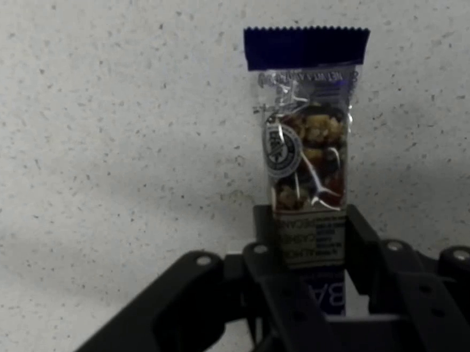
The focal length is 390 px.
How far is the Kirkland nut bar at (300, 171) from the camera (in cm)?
14.4
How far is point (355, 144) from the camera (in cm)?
22.0
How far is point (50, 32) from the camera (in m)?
0.200
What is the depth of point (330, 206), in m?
0.149
